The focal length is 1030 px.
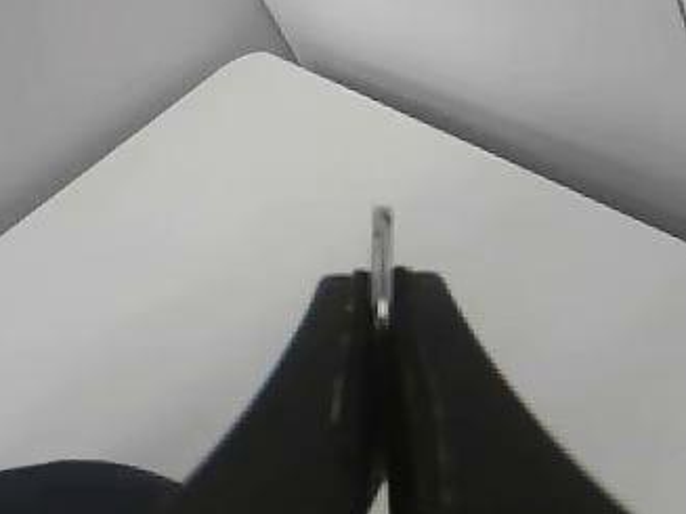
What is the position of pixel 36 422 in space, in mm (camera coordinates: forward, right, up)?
(538, -152, -81)

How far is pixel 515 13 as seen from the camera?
477 millimetres

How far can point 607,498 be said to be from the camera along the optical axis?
0.252 feet

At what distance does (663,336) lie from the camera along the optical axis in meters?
0.39

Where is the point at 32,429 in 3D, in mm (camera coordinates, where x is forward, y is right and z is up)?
(536, -153, -83)

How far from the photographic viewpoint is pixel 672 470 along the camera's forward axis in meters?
0.35

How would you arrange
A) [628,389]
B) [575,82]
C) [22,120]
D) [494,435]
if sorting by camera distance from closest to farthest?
[494,435], [628,389], [575,82], [22,120]

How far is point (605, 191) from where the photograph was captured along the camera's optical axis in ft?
1.72

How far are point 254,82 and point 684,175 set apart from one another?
0.34 m

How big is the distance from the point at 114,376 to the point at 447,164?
0.20 meters

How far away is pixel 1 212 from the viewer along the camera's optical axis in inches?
28.93

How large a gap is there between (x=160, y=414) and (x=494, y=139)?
0.785 feet

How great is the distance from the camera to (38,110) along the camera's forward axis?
71.5cm

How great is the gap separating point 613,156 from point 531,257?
82 millimetres

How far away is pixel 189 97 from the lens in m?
0.73

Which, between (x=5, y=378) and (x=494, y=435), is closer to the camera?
(x=494, y=435)

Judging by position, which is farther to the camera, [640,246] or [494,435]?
[640,246]

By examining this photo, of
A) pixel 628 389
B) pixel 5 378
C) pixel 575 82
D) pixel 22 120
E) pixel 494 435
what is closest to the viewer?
pixel 494 435

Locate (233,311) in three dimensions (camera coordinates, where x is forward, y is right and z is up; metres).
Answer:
(0.526, -0.054, -0.027)

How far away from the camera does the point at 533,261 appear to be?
1.475 feet

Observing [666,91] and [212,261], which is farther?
[212,261]

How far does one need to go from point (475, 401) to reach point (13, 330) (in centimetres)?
56.3

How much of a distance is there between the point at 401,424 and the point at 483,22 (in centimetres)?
43.7
